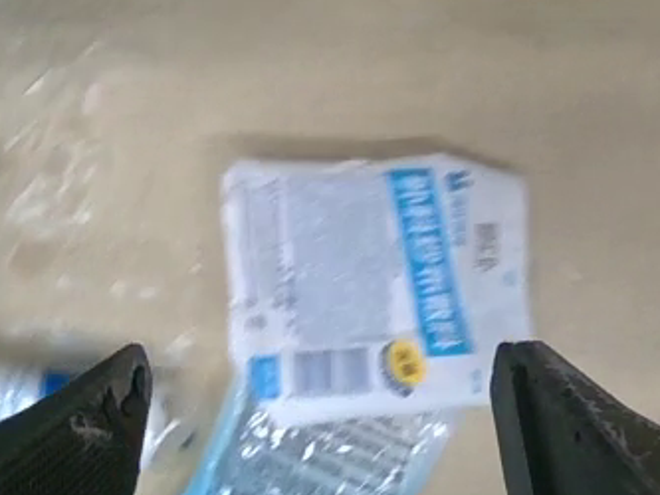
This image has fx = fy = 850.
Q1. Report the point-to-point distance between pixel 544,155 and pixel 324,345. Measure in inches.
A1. 4.4 inches

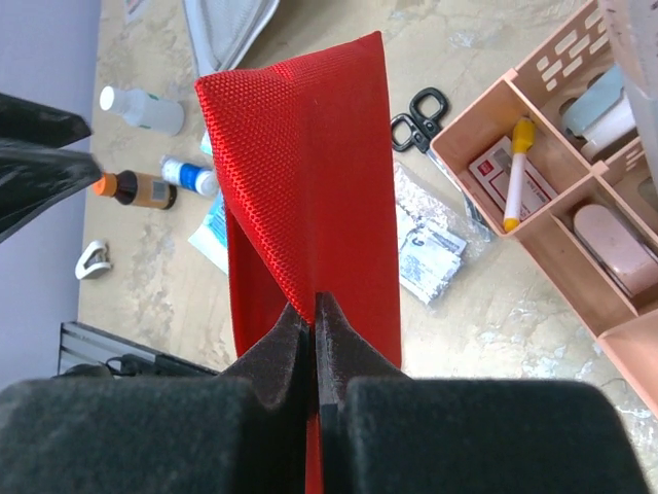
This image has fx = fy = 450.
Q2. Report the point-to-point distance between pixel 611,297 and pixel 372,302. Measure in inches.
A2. 9.1 inches

